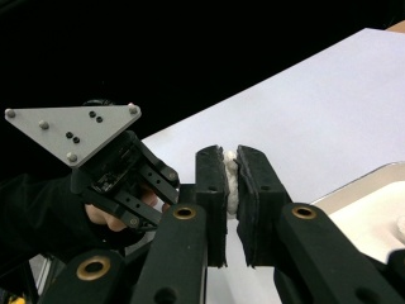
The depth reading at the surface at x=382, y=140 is 30 cm.
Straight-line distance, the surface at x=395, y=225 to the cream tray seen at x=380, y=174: 5 cm.
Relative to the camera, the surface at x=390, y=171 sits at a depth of 25 cm.
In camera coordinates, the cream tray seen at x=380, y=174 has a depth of 25 cm.
